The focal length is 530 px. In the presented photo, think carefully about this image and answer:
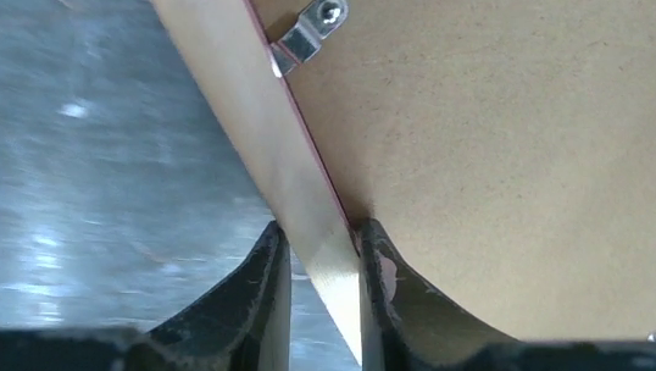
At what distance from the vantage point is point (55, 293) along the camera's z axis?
0.160 m

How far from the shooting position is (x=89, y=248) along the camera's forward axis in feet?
0.498

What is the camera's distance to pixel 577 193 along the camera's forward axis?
0.164m

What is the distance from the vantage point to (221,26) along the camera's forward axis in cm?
11.1

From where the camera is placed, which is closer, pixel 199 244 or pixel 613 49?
pixel 613 49

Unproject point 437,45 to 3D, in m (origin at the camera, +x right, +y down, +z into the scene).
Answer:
(0.026, -0.034, 0.126)

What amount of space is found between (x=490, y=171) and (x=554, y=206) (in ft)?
0.096

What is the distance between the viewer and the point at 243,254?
164 millimetres

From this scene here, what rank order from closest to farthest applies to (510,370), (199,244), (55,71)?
(510,370)
(55,71)
(199,244)

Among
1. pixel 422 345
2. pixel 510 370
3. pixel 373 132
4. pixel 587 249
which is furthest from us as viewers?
pixel 587 249

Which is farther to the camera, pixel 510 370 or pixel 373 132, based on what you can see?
pixel 373 132

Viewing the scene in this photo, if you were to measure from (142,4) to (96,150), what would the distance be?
0.041m

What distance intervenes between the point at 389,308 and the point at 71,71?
0.088 m

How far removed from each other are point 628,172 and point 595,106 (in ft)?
0.102

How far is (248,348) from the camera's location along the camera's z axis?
6.9cm

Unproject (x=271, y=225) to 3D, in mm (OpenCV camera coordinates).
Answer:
(-15, 10, 138)

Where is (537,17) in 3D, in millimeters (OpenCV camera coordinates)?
(51, -41, 126)

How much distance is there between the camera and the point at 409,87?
132 millimetres

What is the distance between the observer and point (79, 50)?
0.116m

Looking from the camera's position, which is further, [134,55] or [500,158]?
[500,158]

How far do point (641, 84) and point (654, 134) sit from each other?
0.020 metres

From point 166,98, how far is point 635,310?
19.3 cm

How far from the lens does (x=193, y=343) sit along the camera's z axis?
2.77 inches
